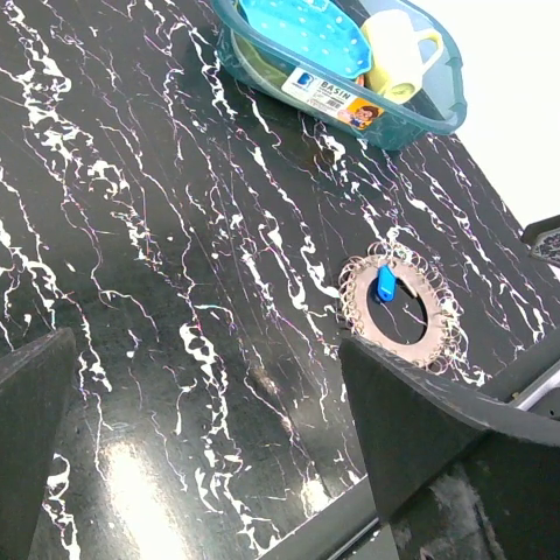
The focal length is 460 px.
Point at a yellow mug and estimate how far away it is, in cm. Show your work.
Location: (394, 76)
Edges: (366, 39), (425, 72)
Apparent size = sqrt((425 - 366)**2 + (72 - 39)**2) = 68 px
Real size ~ 9.5 cm
Distance = focal length * real size / apparent size = 460 * 9.5 / 68 = 64.3 cm
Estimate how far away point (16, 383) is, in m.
0.104
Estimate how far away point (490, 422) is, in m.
0.076
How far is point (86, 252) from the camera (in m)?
0.419
